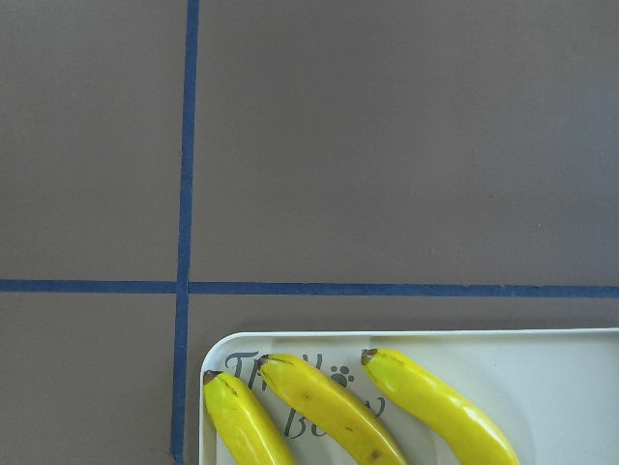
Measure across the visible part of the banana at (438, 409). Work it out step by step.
Real size ~ 3.2 cm
Edges: (426, 423), (455, 391)
Size in the image = sqrt((455 - 426)**2 + (423 - 391)**2) = 43 px
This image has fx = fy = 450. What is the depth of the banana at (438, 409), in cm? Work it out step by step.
Depth = focal length * real size / size in the image = 450 * 3.2 / 43 = 33.5 cm
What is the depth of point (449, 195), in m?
0.387
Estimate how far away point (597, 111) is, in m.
0.401
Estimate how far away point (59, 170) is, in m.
0.371
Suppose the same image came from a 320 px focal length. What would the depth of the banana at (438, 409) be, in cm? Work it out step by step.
Depth = focal length * real size / size in the image = 320 * 3.2 / 43 = 23.8 cm
